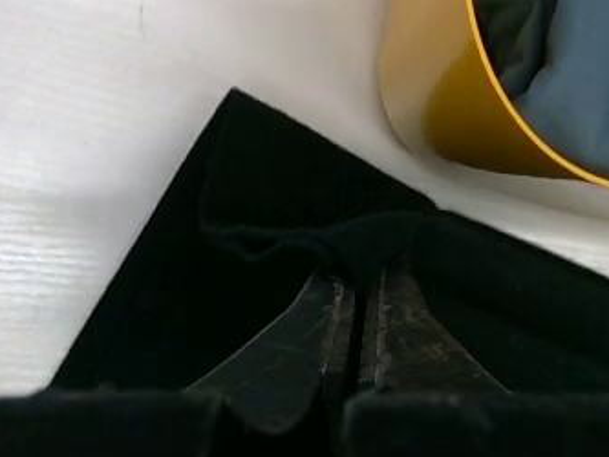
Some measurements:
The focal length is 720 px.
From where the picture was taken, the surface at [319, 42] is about 10.9 inches away.
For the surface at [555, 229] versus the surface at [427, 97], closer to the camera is the surface at [427, 97].
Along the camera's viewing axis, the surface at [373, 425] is 1.3 inches out.
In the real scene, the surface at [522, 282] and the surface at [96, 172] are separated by 6.1 inches, point to point.
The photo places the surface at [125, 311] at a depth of 10.0 inches.
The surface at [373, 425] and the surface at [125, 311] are 9.0 inches apart.
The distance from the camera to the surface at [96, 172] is 10.2 inches.
